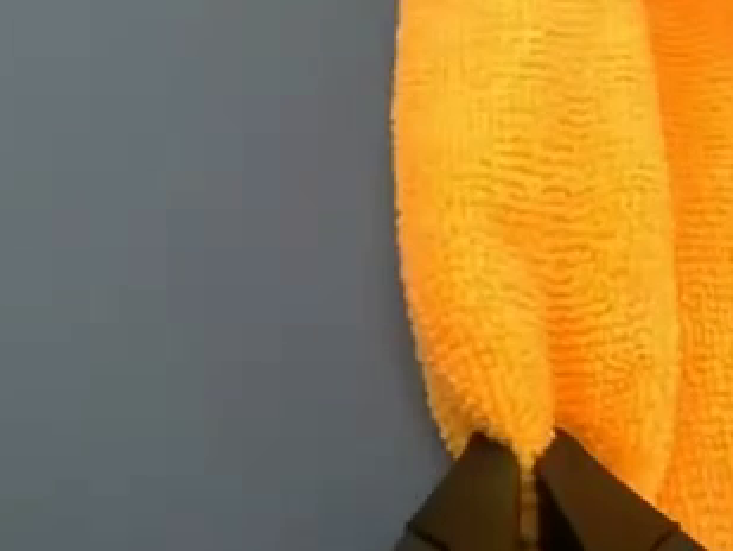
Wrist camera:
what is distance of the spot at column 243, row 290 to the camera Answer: ~11.6 cm
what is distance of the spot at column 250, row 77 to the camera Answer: ~13.5 cm
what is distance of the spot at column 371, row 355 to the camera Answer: ~10.8 cm
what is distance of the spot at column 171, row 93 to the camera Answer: ~13.7 cm
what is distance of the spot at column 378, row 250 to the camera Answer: ~11.5 cm
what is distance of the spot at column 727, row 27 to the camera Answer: ~13.2 cm
